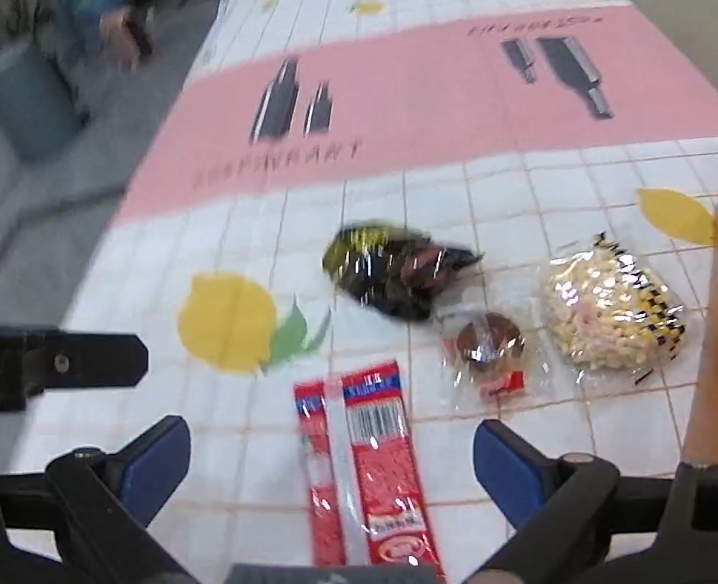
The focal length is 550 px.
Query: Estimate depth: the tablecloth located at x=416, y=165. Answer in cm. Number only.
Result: 43.5
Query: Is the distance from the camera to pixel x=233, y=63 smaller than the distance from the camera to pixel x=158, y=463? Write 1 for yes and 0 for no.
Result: 0
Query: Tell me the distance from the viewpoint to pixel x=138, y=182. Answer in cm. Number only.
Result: 53.8
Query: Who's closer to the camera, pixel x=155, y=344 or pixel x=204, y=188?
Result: pixel x=155, y=344
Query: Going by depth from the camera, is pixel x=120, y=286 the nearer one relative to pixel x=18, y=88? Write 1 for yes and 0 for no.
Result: 1
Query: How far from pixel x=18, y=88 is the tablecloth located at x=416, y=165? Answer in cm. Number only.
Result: 161.6
